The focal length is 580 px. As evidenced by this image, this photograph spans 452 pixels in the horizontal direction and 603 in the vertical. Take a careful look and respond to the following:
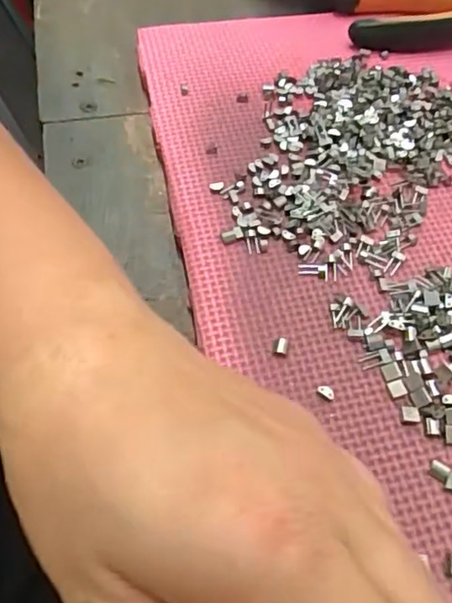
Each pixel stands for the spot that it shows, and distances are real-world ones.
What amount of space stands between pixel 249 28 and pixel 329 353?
23.1cm

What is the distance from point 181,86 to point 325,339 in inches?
6.89

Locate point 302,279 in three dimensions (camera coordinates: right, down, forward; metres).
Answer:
(0.033, -0.010, 0.251)

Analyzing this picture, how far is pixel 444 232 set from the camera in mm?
269

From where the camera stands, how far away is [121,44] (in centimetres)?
35.9

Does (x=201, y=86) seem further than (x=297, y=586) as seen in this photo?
Yes

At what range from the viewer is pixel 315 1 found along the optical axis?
0.385 m

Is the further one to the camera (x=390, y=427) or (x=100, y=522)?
(x=390, y=427)

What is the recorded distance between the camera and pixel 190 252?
261 mm

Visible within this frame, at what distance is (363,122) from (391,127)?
15 millimetres

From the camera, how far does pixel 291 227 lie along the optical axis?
0.263 m

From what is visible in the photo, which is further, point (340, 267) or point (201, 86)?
point (201, 86)

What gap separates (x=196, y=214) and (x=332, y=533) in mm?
178

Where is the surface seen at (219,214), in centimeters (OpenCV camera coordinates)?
(-0.3, -4.1, 26.8)

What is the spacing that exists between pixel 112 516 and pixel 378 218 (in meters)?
0.195

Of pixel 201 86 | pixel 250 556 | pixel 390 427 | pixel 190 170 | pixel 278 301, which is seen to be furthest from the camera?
pixel 201 86

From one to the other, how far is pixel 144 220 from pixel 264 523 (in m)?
0.198

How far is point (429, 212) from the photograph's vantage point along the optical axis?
10.82 inches

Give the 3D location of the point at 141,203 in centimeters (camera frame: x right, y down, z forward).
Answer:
(-4.3, -5.0, 29.4)

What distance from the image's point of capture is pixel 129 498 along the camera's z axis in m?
0.122

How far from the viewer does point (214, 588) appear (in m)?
0.113

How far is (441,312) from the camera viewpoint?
0.240 meters

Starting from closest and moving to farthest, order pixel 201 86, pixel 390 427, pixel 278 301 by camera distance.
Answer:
pixel 390 427 < pixel 278 301 < pixel 201 86
